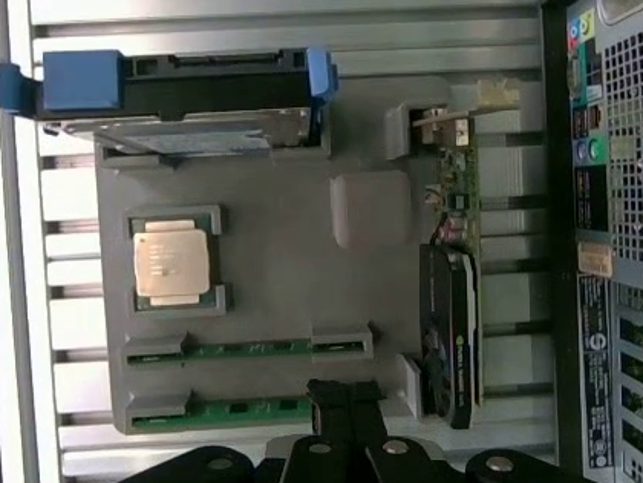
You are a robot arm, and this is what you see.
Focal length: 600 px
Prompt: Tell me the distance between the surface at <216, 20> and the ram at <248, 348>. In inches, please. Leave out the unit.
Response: 7.9

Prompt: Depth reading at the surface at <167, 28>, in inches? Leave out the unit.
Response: 14.3

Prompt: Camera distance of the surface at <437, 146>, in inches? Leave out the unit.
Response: 13.4

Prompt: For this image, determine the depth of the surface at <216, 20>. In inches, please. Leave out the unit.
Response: 14.3

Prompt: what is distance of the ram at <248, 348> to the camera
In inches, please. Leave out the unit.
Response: 14.3

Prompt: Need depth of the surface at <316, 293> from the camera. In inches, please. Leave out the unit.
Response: 14.6

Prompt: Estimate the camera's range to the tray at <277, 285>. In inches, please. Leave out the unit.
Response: 14.5

